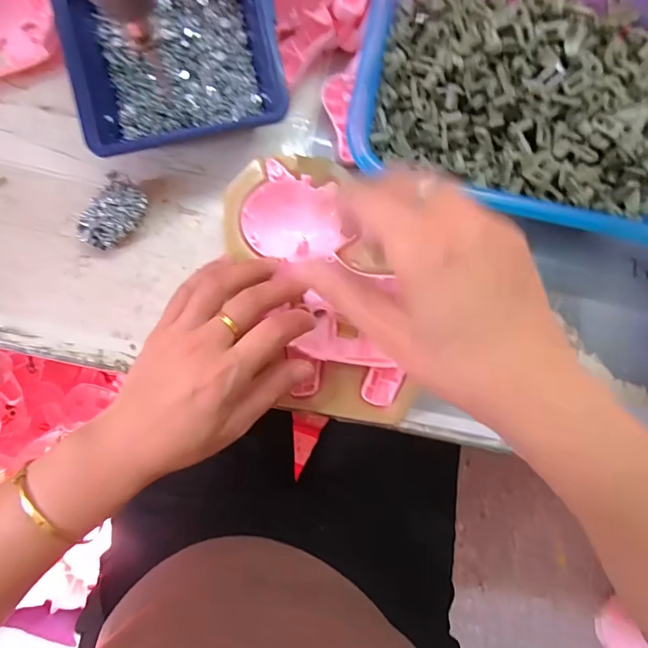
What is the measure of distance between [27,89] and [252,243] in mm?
234

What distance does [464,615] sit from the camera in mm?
1031

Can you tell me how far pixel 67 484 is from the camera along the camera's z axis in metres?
0.232

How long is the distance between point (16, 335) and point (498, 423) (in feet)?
1.097

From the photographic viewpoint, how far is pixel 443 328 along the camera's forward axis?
182 millimetres

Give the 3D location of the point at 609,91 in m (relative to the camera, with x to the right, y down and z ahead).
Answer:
(0.195, -0.161, 0.306)

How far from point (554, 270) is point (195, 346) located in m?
0.292

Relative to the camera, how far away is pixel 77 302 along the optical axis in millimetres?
316

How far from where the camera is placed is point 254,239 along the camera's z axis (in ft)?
0.936

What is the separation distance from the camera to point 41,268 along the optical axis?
0.312 metres

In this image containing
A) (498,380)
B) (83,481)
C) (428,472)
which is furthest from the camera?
(428,472)

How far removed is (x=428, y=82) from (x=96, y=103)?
0.768ft

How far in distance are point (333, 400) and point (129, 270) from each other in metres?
0.188

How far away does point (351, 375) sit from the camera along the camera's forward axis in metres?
0.306

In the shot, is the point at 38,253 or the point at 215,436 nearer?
the point at 215,436

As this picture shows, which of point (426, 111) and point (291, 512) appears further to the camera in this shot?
point (291, 512)

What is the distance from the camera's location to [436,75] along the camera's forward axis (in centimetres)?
29.6

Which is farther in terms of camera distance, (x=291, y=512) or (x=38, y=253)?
(x=291, y=512)

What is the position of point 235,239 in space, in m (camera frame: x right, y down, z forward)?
(-0.061, -0.057, 0.283)

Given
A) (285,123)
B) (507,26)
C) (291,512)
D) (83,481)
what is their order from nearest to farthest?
(83,481) → (507,26) → (285,123) → (291,512)

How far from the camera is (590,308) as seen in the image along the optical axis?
35.6 cm

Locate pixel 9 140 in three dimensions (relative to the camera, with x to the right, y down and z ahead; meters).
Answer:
(-0.251, -0.146, 0.313)

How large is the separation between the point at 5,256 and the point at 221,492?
0.281m
